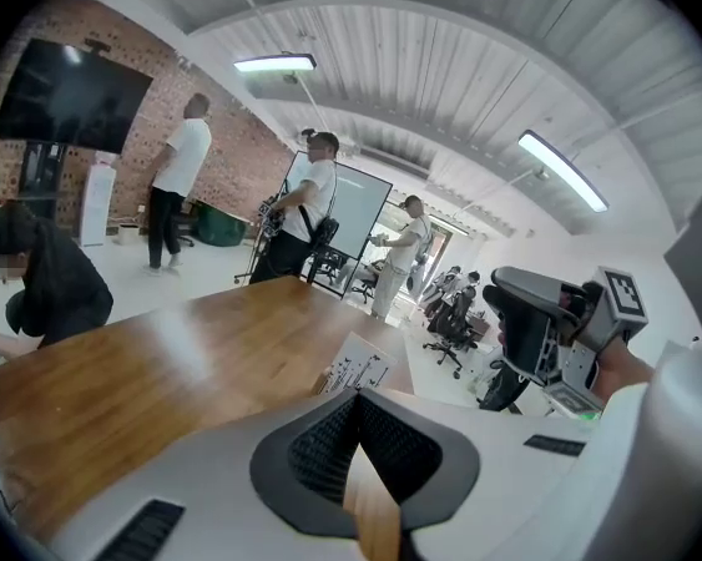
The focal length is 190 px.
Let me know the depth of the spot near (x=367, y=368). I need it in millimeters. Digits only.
283

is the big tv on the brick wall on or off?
it looks off, the screen's dark

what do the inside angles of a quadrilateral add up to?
360 degrees

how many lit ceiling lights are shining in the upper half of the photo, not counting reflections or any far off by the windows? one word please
two

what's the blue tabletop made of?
it's brown, and looks like wood

